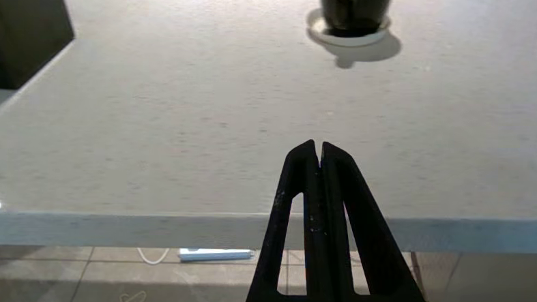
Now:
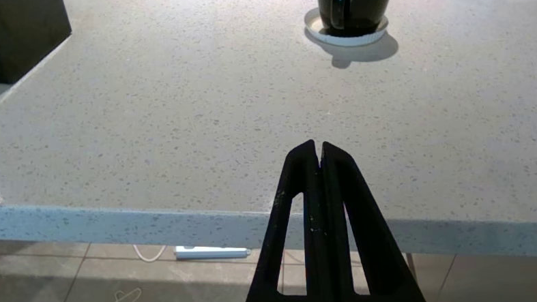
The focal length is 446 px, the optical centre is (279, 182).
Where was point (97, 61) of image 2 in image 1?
[102, 65]
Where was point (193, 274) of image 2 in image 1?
[197, 276]
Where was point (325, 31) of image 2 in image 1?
[328, 31]
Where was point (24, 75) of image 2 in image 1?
[28, 80]
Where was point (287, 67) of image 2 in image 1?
[291, 68]
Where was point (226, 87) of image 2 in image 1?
[231, 89]
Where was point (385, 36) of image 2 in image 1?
[388, 35]
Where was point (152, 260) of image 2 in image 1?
[156, 263]
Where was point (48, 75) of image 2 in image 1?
[53, 80]
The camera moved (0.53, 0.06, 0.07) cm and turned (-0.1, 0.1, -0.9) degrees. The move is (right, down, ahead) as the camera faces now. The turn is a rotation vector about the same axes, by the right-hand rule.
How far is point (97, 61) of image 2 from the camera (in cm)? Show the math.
In image 1: (102, 65)
Lens distortion: small
With the camera's turn undone = (102, 65) rotated by (0.1, -0.1, 0.9) degrees = (103, 61)
Disparity in x = 103 - 97 = 6 px, too small to triangulate
Depth ≈ 49.7 cm
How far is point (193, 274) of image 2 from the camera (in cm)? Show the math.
In image 1: (197, 276)
Lens distortion: small
With the camera's turn undone = (197, 276) rotated by (0.1, -0.1, 0.9) degrees = (195, 274)
Disparity in x = 195 - 193 = 2 px, too small to triangulate
Depth ≈ 129.8 cm
